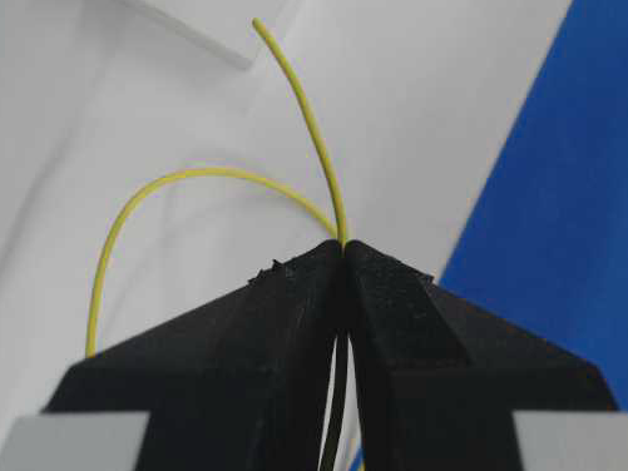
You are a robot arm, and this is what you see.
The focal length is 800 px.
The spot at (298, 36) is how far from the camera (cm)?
approx. 25.4 centimetres

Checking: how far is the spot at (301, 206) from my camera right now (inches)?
approx. 10.0 inches

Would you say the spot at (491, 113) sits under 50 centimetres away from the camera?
yes

